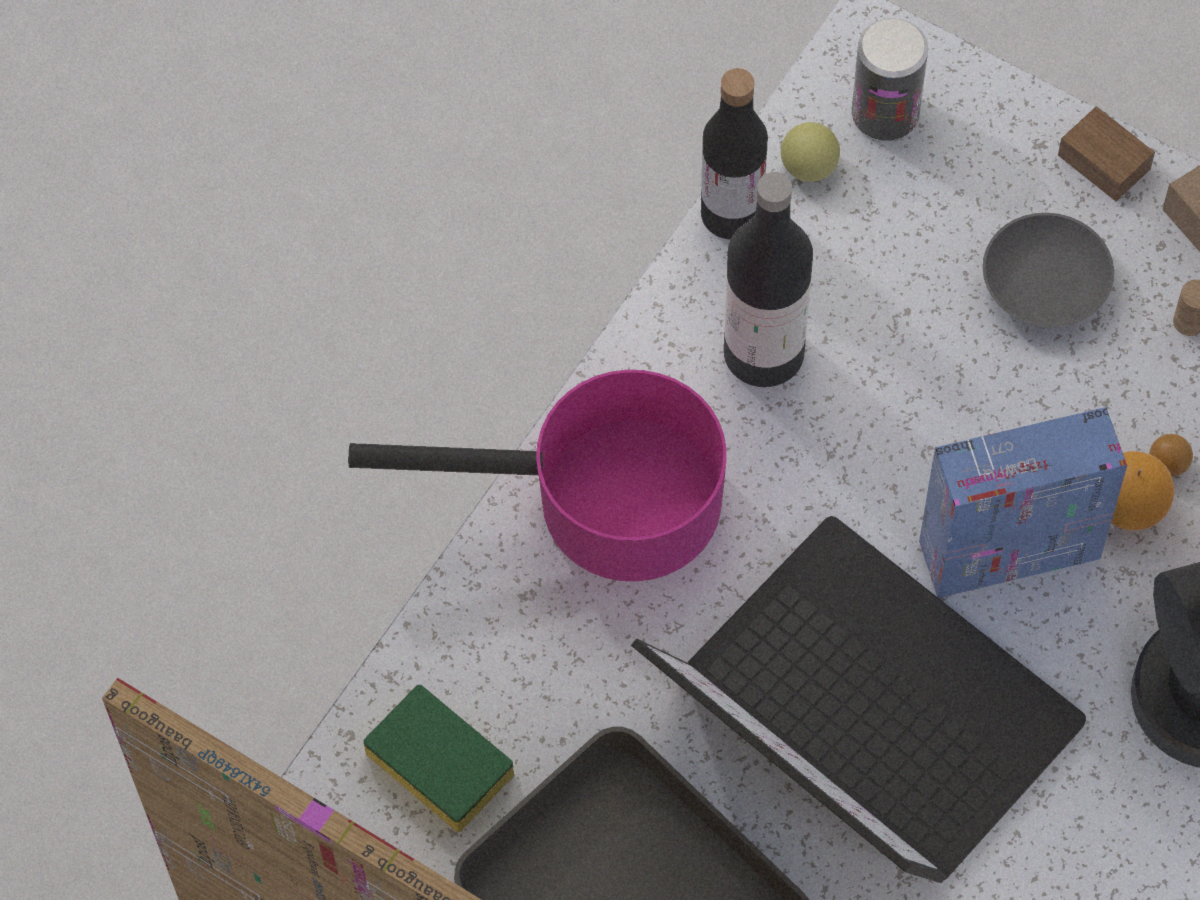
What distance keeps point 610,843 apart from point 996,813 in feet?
1.108

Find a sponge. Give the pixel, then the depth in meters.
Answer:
(439,757), 2.991 meters

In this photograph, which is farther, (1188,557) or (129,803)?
(129,803)

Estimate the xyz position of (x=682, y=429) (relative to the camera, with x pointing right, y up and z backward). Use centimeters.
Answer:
(7.6, 1.9, -314.9)

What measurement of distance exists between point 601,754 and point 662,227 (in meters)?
1.413

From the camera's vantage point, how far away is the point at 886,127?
327.2 centimetres

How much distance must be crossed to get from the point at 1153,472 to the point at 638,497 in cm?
46.6

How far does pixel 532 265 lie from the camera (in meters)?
4.297

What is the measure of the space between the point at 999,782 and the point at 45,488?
157.8 centimetres

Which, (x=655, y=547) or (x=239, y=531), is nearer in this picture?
(x=655, y=547)

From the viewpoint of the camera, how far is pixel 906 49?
3201mm

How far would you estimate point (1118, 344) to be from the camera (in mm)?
3198

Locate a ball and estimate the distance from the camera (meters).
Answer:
[810,151], 3.234 meters

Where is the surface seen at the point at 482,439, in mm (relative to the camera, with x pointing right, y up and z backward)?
(-144, 13, -4190)

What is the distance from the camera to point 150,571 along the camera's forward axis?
4117mm

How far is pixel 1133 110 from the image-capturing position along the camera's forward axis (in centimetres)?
438.6

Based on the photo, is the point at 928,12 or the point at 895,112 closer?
the point at 895,112

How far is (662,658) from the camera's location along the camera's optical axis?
9.431ft

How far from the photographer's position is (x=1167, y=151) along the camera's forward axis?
3.290 metres
